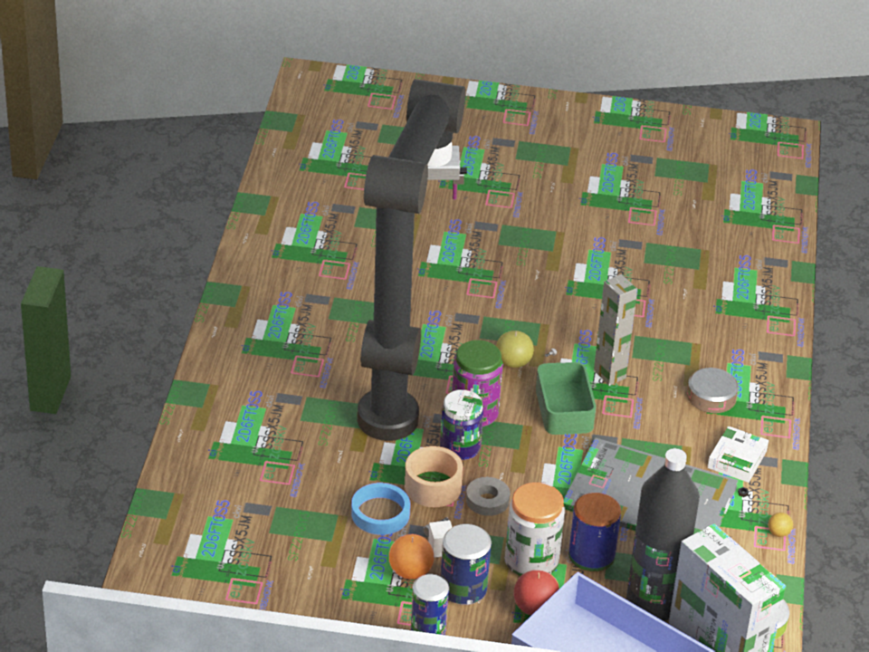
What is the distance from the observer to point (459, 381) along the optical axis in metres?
3.99

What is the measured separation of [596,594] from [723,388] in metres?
0.56

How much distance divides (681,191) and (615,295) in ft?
2.00

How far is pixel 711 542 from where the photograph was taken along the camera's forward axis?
359.4 centimetres

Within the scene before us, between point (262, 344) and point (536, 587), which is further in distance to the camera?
point (262, 344)

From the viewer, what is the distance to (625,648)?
12.074ft

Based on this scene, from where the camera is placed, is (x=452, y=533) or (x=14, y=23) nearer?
(x=452, y=533)

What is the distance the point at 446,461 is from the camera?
3.94 metres

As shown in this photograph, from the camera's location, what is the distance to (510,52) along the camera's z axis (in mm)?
6129

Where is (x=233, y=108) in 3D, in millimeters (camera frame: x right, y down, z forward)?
(-507, -550, 6098)

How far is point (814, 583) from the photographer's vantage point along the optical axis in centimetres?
494.4

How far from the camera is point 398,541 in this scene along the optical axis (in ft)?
12.31

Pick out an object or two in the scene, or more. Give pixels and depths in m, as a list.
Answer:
- can (465, 563): 3.674 m

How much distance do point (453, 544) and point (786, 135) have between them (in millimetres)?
1426

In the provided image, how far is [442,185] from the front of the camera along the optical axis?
4557 millimetres

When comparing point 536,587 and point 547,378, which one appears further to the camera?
point 547,378

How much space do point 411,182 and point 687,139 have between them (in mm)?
1177

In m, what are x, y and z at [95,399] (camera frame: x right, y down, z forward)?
(-0.740, 0.161, 5.270)
